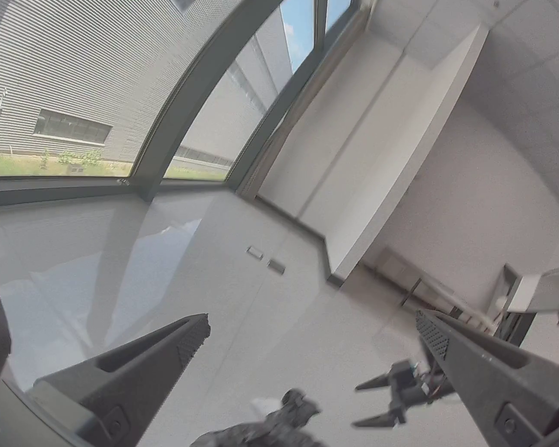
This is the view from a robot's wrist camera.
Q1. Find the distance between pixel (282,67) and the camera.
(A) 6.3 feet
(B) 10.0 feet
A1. A

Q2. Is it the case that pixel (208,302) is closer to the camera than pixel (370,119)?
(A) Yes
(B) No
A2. A

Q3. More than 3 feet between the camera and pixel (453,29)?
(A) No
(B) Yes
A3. B

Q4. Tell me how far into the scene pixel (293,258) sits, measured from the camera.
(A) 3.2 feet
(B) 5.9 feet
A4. B

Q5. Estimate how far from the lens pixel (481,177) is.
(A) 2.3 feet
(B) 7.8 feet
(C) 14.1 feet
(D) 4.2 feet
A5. B

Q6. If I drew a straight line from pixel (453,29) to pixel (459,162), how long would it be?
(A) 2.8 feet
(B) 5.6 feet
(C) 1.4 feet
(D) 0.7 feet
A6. B

